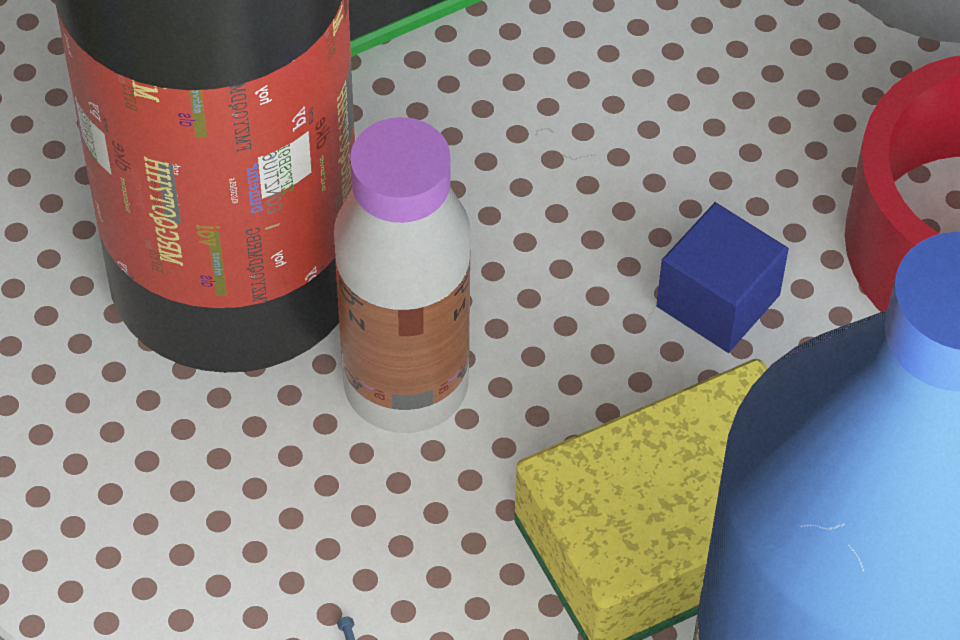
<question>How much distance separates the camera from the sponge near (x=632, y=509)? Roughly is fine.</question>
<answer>0.84 m</answer>
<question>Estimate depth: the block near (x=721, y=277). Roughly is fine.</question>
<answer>0.90 m</answer>
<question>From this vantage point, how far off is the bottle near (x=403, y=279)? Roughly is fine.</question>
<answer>0.83 m</answer>
